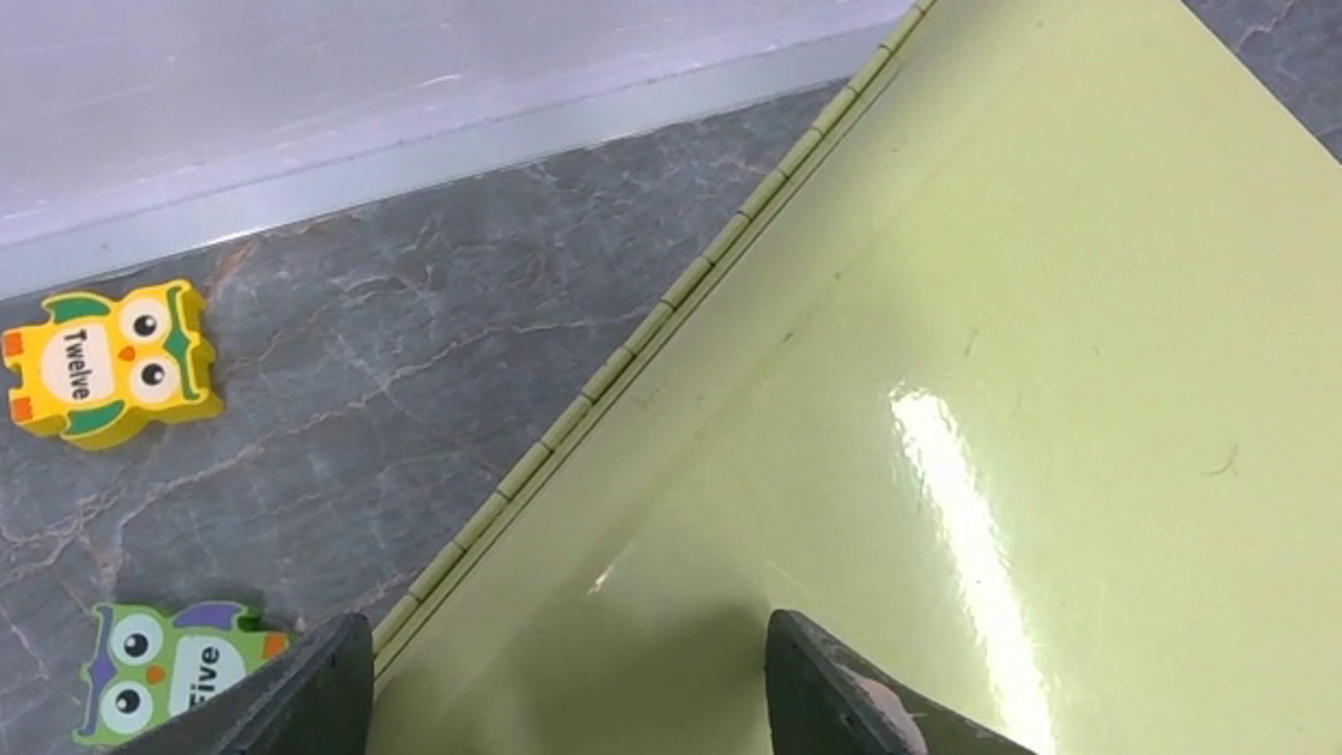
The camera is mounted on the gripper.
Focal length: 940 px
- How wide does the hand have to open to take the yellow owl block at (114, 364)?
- 0.066 meters
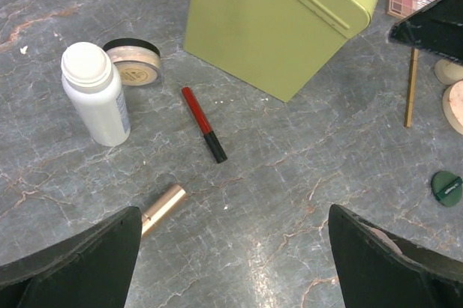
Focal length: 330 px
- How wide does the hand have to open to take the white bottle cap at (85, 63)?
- 0.033 meters
